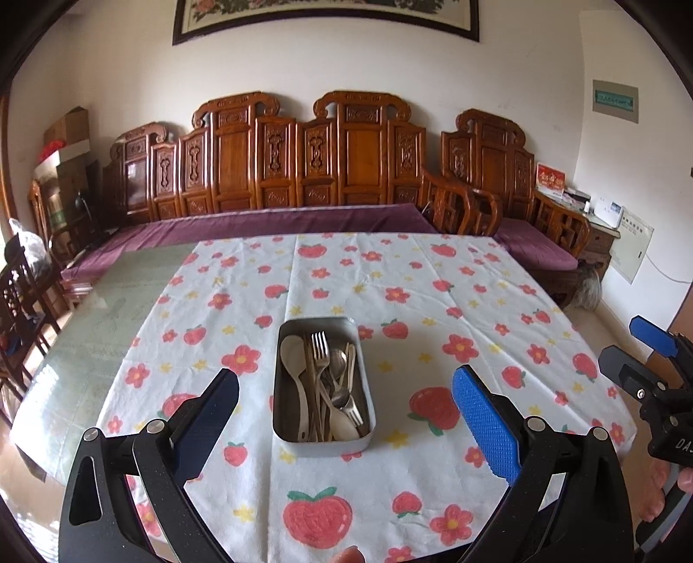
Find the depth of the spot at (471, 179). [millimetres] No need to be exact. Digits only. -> 1333
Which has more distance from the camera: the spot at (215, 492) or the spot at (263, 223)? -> spot at (263, 223)
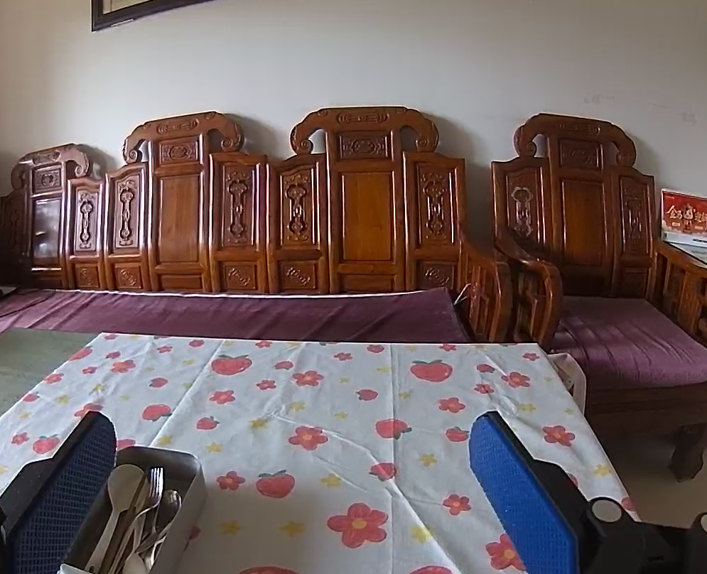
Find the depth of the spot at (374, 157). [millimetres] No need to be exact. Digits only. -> 1478
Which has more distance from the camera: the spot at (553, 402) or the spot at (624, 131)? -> spot at (624, 131)
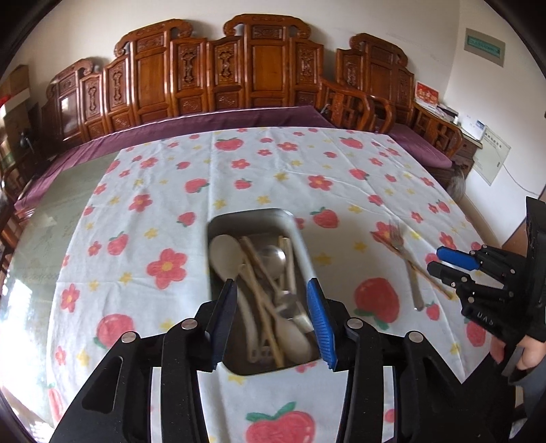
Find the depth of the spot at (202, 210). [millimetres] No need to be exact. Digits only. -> 364
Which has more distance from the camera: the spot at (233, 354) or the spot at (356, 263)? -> spot at (356, 263)
